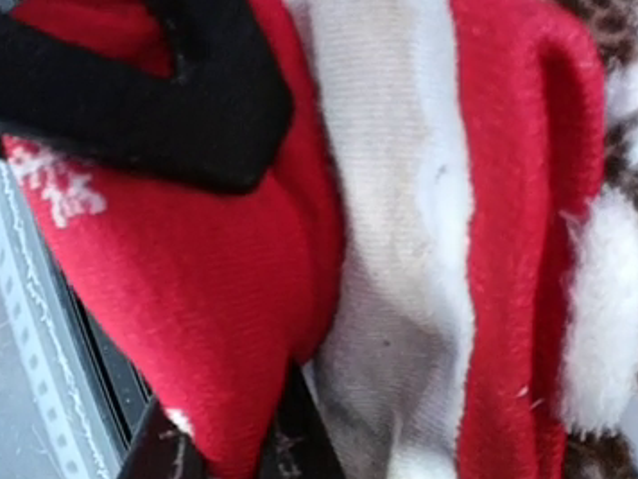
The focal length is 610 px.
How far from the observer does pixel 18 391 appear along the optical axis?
0.253 meters

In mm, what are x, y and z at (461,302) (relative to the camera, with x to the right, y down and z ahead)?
(17, 7, 70)

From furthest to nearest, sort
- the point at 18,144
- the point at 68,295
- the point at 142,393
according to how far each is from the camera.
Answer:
the point at 68,295 → the point at 142,393 → the point at 18,144

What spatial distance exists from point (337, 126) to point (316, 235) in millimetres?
14

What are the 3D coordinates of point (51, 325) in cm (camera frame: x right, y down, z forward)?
(-8.6, 3.0, 18.6)

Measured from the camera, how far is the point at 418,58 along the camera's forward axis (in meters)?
0.065

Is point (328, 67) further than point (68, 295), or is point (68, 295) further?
point (68, 295)

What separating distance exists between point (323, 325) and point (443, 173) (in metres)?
0.027

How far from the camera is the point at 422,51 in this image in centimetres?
6.5

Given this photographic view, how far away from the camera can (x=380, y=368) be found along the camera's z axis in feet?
0.262

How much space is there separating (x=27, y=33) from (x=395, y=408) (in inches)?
2.46

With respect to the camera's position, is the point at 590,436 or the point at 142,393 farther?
the point at 142,393

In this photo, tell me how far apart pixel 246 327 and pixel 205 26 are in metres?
0.035

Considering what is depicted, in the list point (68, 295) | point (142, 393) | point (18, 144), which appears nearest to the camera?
point (18, 144)

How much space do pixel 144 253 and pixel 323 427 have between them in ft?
0.088

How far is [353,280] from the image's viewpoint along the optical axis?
8.0 cm

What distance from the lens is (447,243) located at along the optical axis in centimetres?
6.9

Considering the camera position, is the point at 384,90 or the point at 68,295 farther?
the point at 68,295

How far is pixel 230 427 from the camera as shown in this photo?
66mm

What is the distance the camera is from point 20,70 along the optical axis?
2.01 inches

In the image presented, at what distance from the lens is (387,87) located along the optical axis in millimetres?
69

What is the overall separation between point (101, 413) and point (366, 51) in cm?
14.9

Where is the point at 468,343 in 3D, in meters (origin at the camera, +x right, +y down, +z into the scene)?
(0.017, 0.012, 0.070)
